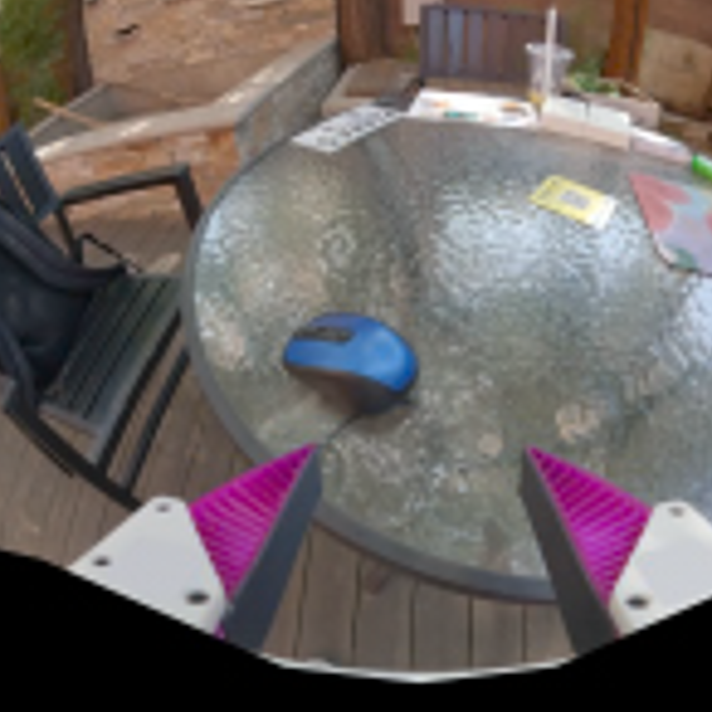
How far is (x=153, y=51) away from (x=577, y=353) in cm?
410.5

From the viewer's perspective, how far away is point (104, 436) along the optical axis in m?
0.604

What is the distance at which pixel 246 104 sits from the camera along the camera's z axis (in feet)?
5.143

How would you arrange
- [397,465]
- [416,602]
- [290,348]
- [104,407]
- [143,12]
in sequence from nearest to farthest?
1. [397,465]
2. [290,348]
3. [104,407]
4. [416,602]
5. [143,12]

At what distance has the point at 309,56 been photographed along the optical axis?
2.161m

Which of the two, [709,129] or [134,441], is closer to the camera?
[134,441]

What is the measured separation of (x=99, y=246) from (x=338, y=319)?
90.8cm

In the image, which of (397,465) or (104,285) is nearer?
(397,465)

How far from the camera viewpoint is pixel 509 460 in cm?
24.1

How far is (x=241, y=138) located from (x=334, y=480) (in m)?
1.693

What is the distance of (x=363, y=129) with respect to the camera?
0.559 meters

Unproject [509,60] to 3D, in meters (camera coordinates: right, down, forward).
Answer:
(0.455, -0.913, 1.033)

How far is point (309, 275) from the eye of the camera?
364 millimetres

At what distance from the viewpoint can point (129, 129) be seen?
1.627 meters

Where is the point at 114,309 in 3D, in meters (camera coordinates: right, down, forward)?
(-0.530, -0.080, 0.816)

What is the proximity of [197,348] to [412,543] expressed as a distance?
20.9 centimetres

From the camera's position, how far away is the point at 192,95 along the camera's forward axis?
302.8 centimetres

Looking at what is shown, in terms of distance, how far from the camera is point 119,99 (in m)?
3.089

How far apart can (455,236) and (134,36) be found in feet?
13.428

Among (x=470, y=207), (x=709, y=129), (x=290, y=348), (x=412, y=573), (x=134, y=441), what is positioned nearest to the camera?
(x=412, y=573)

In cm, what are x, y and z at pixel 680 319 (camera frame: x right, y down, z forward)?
(27.4, -2.2, 28.7)

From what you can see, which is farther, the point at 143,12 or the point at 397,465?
the point at 143,12

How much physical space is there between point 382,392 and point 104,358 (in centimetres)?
69.3
